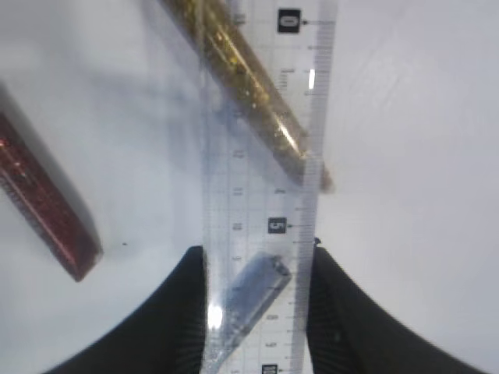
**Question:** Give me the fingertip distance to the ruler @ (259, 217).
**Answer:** 0.023 m

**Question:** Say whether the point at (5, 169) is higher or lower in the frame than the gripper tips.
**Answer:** Higher

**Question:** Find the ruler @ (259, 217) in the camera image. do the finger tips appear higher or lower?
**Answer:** Lower

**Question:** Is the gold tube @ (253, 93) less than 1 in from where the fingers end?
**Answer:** No

